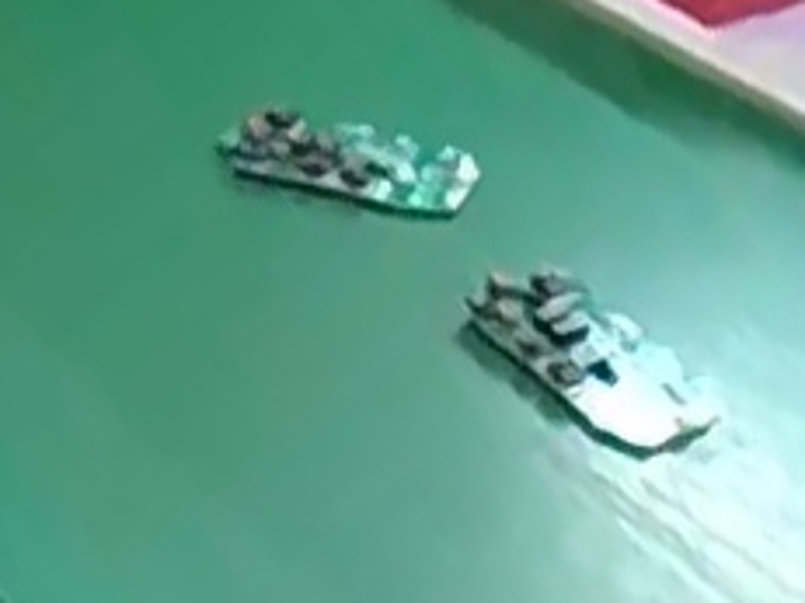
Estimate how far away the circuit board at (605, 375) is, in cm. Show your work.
Edge pixels: (492, 272), (692, 443)
True size ≈ 8.9 cm
Apparent size = √((692 − 492)² + (443 − 272)²) = 263 px
Focal length ≈ 1980 px
Distance = focal length × true size ÷ apparent size = 1980 × 8.9 ÷ 263 = 67.0 cm
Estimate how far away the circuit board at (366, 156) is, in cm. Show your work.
Edge pixels: (225, 131), (474, 192)
True size ≈ 9.7 cm
Apparent size = √((474 − 225)² + (192 − 131)²) = 256 px
Distance = focal length × true size ÷ apparent size = 1980 × 9.7 ÷ 256 = 75.0 cm
